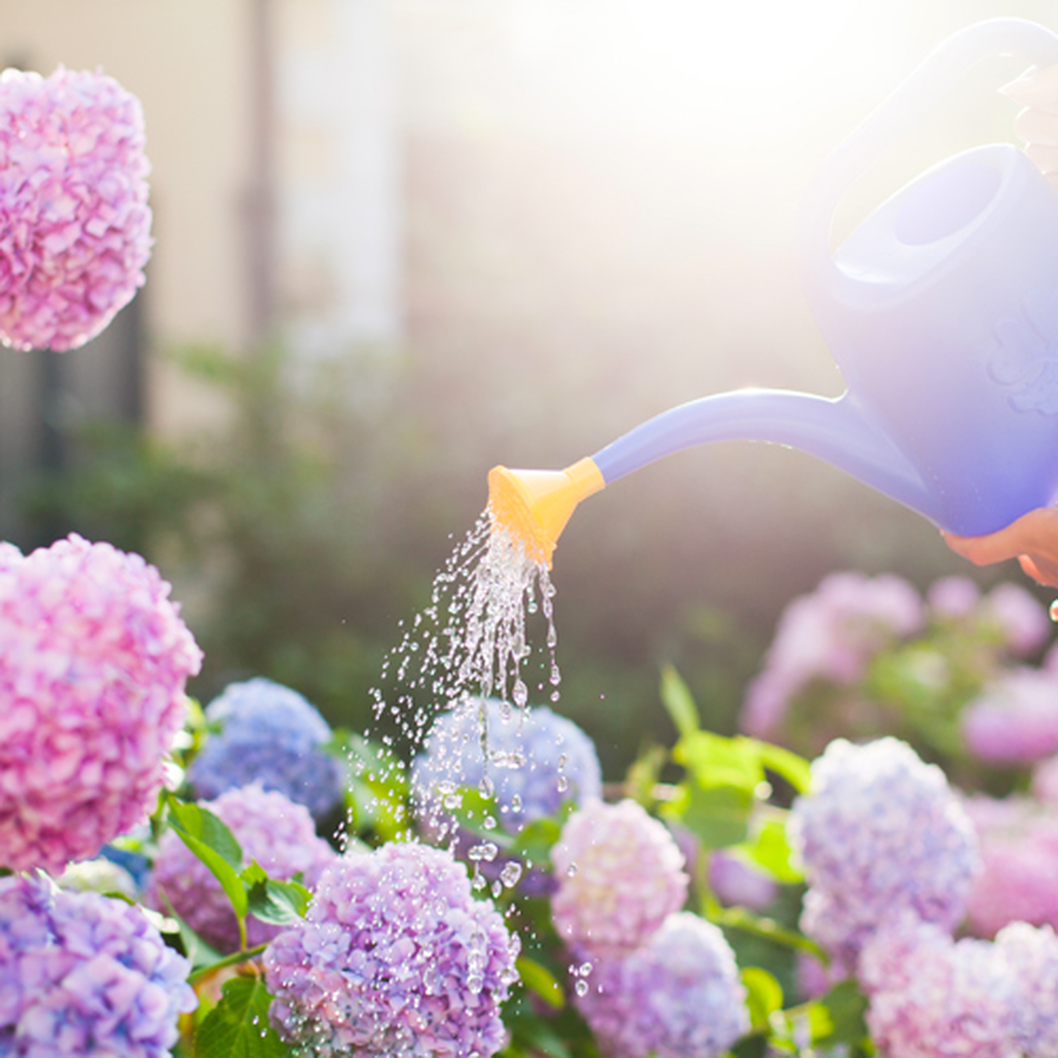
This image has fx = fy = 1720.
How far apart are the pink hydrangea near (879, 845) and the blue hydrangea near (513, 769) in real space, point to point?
about 29.9 centimetres
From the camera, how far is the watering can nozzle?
about 113.8 centimetres
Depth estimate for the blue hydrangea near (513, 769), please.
about 135.8 centimetres
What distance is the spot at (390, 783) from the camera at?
about 128.8 centimetres
